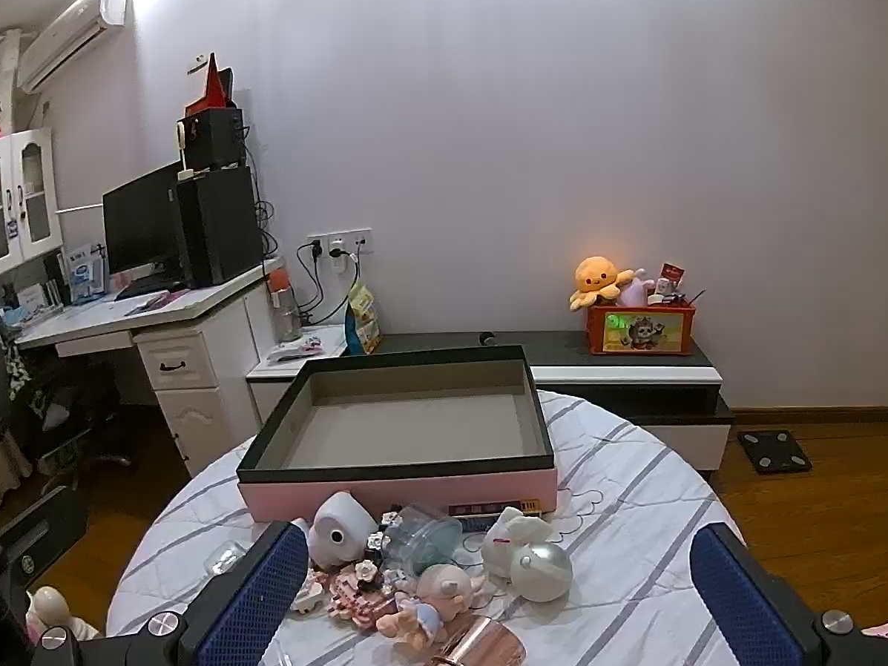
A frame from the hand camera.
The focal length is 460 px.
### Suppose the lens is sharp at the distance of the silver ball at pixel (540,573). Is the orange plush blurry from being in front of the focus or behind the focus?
Behind the focus.

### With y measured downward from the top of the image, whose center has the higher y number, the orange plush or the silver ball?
The silver ball.

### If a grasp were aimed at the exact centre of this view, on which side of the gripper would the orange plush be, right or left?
Right.

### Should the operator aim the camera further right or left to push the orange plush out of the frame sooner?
Left.

